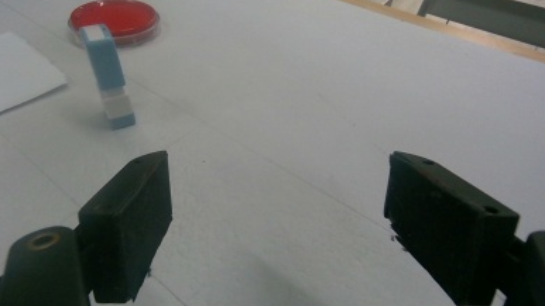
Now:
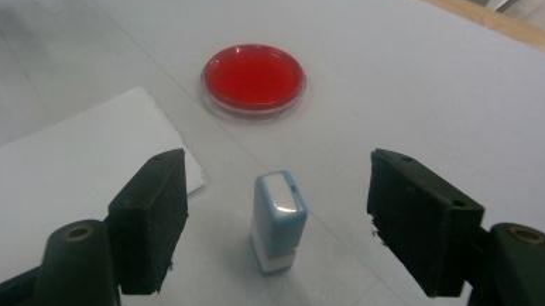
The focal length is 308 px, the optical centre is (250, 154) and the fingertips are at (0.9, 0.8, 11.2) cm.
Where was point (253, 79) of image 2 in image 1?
[114, 19]
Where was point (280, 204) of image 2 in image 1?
[92, 36]
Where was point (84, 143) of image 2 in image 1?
out of view
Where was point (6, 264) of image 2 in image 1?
out of view
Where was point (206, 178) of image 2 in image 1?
[69, 80]
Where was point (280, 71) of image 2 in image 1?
[138, 13]
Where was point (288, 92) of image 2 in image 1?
[144, 24]
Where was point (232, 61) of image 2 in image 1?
[96, 10]
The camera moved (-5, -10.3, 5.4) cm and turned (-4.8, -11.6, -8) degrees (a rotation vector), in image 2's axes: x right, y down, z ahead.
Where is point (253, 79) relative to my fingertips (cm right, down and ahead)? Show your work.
Match in image 1: (114, 19)
Lens distortion: small
Without the rotation = (114, 19) rotated by (4.8, 11.6, 8) degrees = (200, -17)
Shift in y = -17 - 79 = -96 px
Pixels from centre = -17 - 154 = -171 px
Depth = (focal length * move down - pixels from centre * move ahead) / shift = (308 * (-10.3) - (-171) * 5.4) / (-96) = (-3172.4 - (-923.4)) / (-96) = -2249 / (-96) = 23.4 cm
Right of the camera = (x - centre x) * depth / focal length = (253 - 250) * 23.4 / 308 = 0.2 cm
Down from the camera = (y - centre y) * depth / focal length = (79 - 154) * 23.4 / 308 = -5.7 cm
Offset = (right, down, depth) - fingertips = (0.2, -5.7, 23.4) - (0.9, 0.8, 11.2) = (-0.7, -6.5, 12.2) cm
Between the fingers? no
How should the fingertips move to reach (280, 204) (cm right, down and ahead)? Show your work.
Match in image 1: (92, 36)
Lens distortion: small
Without the rotation = (92, 36) rotated by (4.8, 11.6, 8) degrees = (178, -1)
Shift in y = -1 - 204 = -205 px
Pixels from centre = -1 - 154 = -155 px
Depth = (focal length * move down - pixels from centre * move ahead) / shift = (308 * (-10.3) - (-155) * 5.4) / (-205) = (-3172.4 - (-837)) / (-205) = -2335.4 / (-205) = 11.4 cm
Right of the camera = (x - centre x) * depth / focal length = (280 - 250) * 11.4 / 308 = 1.1 cm
Down from the camera = (y - centre y) * depth / focal length = (204 - 154) * 11.4 / 308 = 1.9 cm
Offset = (right, down, depth) - fingertips = (1.1, 1.9, 11.4) - (0.9, 0.8, 11.2) = (0.2, 1.1, 0.2) cm
Between the fingers? maybe
